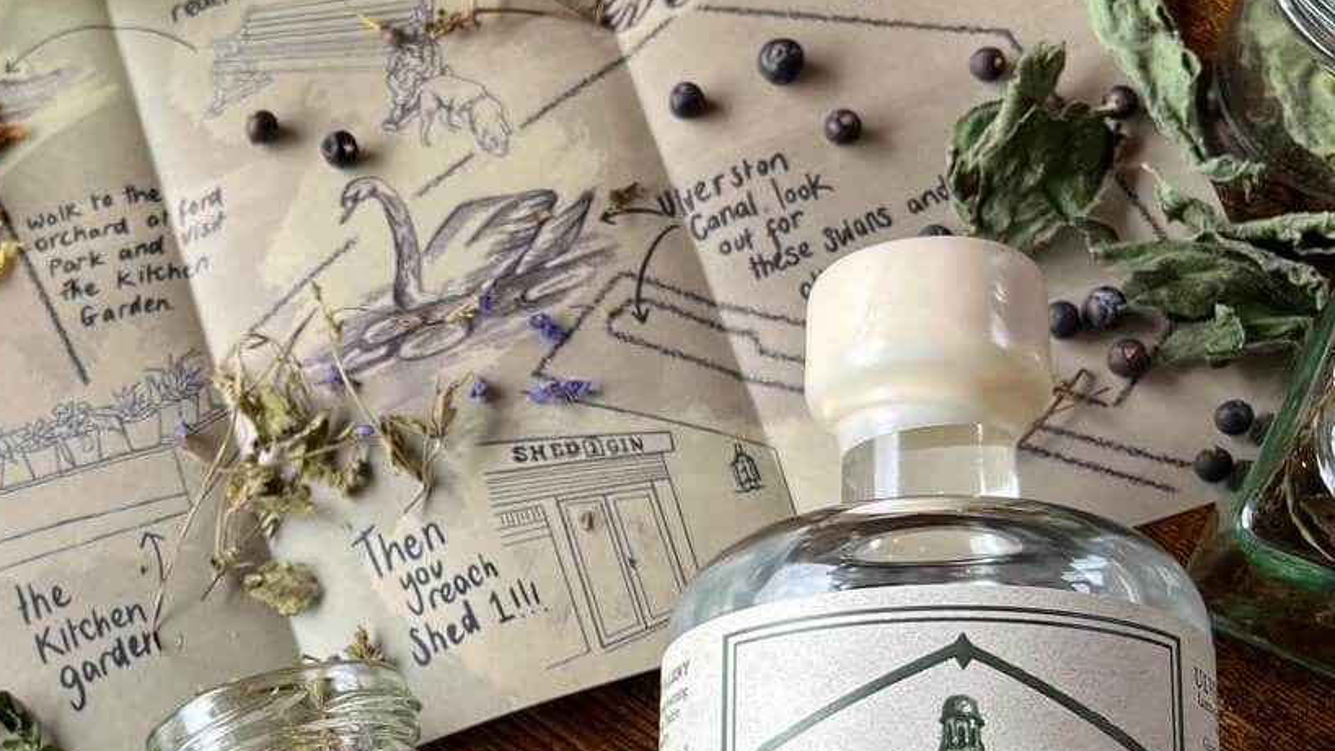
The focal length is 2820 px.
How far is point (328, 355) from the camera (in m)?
0.49
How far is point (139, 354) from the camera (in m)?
0.49
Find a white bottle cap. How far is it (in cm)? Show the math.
Location: (926, 339)
Edges: (806, 354), (1048, 323)
Span in pixels = sqrt((1048 - 806)**2 + (354 - 323)**2) = 244 px
Physical span ~ 3.4 cm
Depth = focal length * physical span / span in pixels = 2820 * 3.4 / 244 = 39.3 cm
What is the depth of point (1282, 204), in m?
0.47
